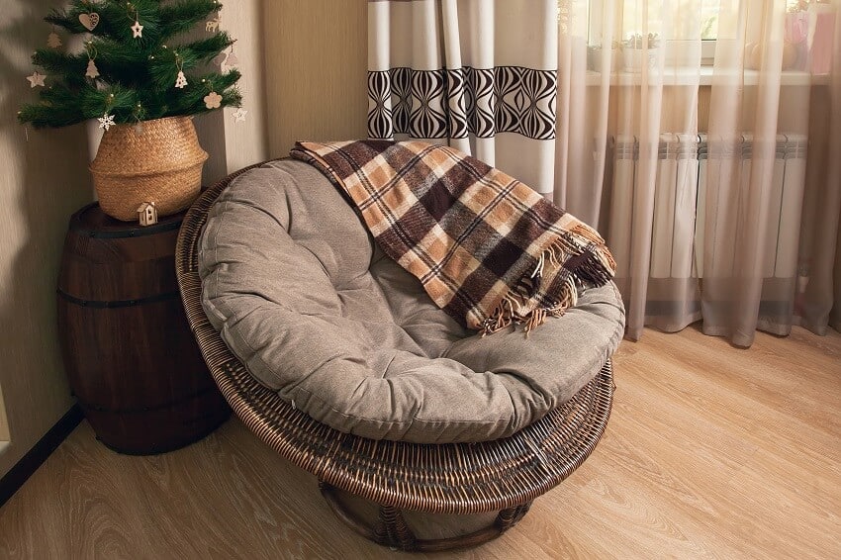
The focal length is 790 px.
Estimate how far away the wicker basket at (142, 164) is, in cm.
176.1
